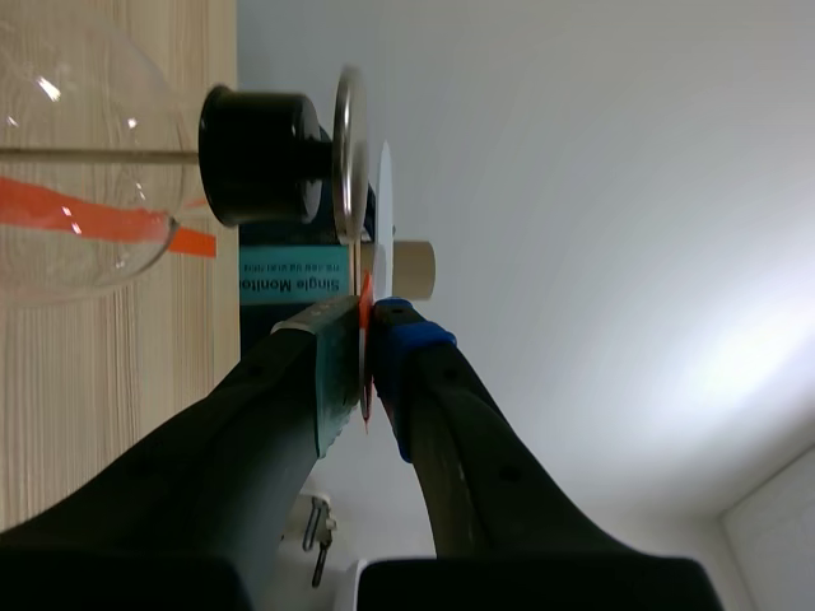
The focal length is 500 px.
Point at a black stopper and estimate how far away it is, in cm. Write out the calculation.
Position in the image: (264, 159)
Edge pixels: (265, 93), (265, 220)
Span in the image = 220 - 93 = 127 px
Actual span ≈ 3.4 cm
Depth = focal length · actual span / span in the image = 500 · 3.4 / 127 = 13.4 cm
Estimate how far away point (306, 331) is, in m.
0.103
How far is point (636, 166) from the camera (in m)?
0.973
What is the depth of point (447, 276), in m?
1.198
